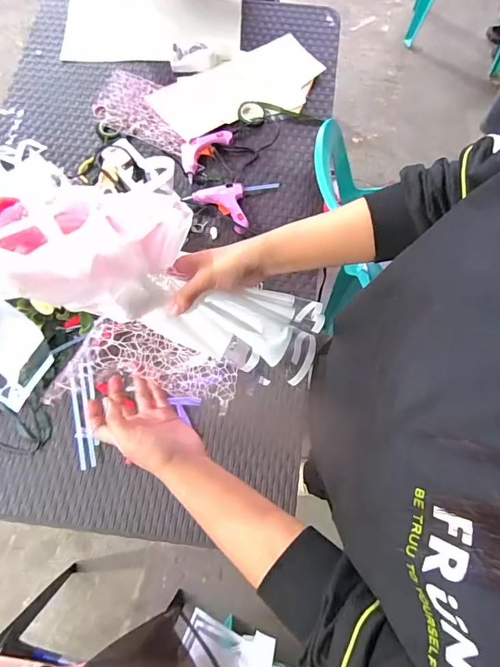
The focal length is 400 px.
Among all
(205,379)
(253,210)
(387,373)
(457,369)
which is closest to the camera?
(457,369)

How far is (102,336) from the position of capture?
0.465 metres

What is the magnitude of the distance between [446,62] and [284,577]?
7.274ft

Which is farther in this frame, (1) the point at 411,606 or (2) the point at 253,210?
(2) the point at 253,210

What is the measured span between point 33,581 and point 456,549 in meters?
1.512

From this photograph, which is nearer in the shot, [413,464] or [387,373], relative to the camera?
[413,464]

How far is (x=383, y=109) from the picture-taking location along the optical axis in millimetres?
1723

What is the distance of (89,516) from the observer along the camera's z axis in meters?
0.679

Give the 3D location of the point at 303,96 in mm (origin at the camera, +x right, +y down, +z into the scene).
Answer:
(120, -527, 873)

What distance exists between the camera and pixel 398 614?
239mm

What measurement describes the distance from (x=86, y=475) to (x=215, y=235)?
0.494m

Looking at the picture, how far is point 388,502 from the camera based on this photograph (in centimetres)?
23.8

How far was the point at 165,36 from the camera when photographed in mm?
920

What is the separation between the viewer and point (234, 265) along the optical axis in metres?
0.421

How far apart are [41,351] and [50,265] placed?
48.2 centimetres

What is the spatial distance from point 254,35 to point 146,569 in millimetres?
1570

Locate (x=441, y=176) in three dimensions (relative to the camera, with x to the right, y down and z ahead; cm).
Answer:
(18.4, -15.1, 37.6)

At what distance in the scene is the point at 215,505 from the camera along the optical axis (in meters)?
0.395

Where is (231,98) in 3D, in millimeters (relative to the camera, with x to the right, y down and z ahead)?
(-40, -524, 883)

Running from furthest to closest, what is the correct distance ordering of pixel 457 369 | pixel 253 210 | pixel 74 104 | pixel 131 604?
1. pixel 131 604
2. pixel 74 104
3. pixel 253 210
4. pixel 457 369

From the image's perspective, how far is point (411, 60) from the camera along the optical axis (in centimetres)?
177.5

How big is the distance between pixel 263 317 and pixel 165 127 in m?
0.621

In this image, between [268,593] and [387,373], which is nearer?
[387,373]
